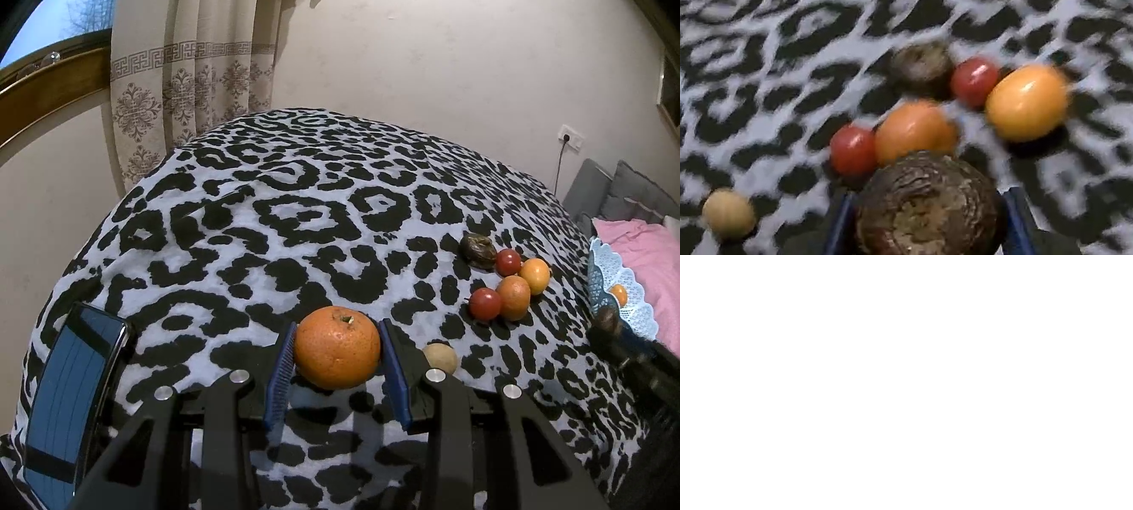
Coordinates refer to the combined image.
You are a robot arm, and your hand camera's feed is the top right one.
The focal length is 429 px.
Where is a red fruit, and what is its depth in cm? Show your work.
Position in the image: (854, 149)
Edge pixels: (851, 124), (854, 176)
Span in the image = √((854 - 851)² + (176 - 124)²) = 52 px
Real span ≈ 2.6 cm
Distance from the camera = focal length · real span / span in the image = 429 · 2.6 / 52 = 21.5 cm
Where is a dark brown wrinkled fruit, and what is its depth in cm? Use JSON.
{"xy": [928, 223], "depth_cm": 10.5}
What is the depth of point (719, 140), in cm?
25.1
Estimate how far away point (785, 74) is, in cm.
28.9
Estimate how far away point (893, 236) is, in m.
0.104
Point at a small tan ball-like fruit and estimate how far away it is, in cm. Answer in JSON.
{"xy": [729, 212], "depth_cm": 18.9}
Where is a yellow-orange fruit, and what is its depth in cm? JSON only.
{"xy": [1028, 102], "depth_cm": 20.7}
